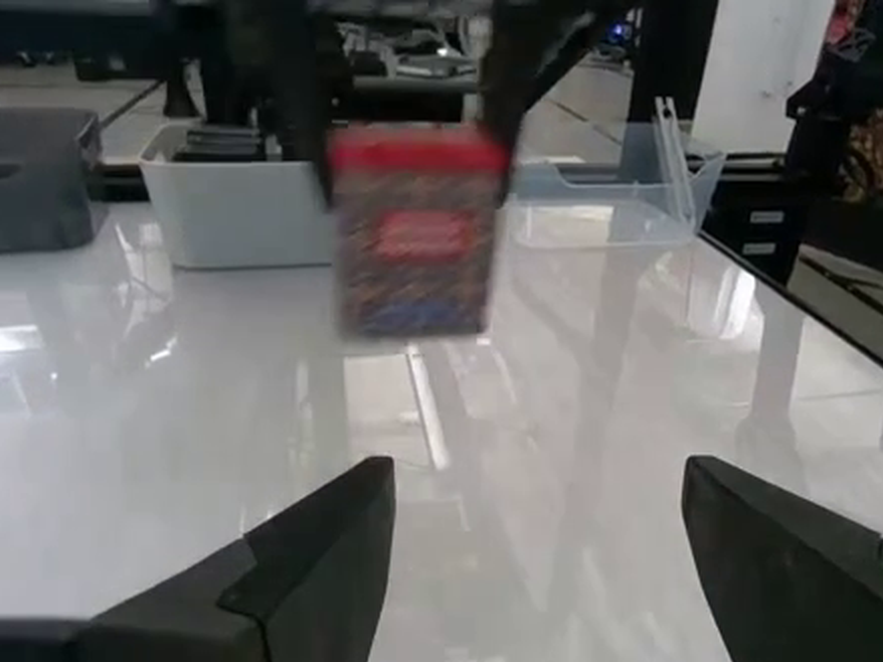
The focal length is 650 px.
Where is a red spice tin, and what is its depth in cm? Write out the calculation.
Position in the image: (417, 174)
Edges: (340, 231), (495, 231)
Apparent span = 495 - 340 = 155 px
Physical span ~ 5.9 cm
Distance from the camera = focal length * physical span / apparent span = 650 * 5.9 / 155 = 24.7 cm
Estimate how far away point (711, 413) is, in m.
0.367
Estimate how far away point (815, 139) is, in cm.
76.3
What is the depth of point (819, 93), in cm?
75.5
